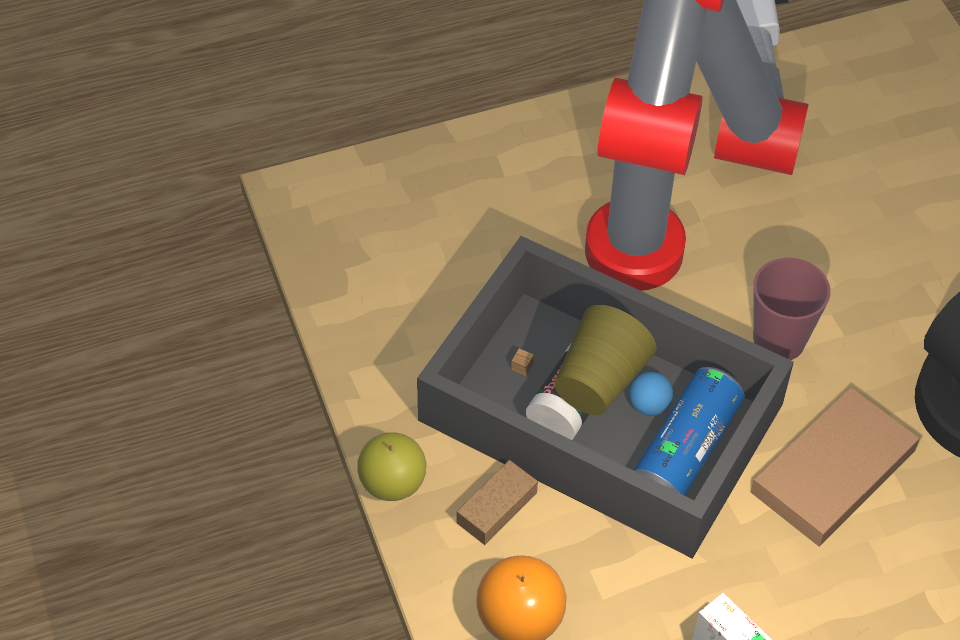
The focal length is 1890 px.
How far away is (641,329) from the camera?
1767mm

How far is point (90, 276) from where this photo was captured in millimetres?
3088

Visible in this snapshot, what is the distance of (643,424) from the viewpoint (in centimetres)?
184.4

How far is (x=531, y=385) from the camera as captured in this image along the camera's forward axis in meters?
1.869

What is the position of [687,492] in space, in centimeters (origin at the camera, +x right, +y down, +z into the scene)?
(19.8, 16.5, 180.0)

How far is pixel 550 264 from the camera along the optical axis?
1.872 m

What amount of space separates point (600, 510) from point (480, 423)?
5.53 inches

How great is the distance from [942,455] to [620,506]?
32.8 cm

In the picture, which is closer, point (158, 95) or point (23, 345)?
point (23, 345)

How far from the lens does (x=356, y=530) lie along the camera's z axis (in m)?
2.817

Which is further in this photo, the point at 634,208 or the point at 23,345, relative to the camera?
the point at 23,345

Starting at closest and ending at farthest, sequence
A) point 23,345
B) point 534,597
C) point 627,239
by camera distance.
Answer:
1. point 534,597
2. point 627,239
3. point 23,345

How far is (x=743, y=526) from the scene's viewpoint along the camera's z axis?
70.16 inches

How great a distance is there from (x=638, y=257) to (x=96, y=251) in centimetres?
143.6

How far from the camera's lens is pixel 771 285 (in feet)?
6.164

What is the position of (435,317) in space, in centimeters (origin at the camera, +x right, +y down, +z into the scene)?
(-4.5, -0.3, 192.0)

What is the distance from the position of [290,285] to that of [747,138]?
1.645ft
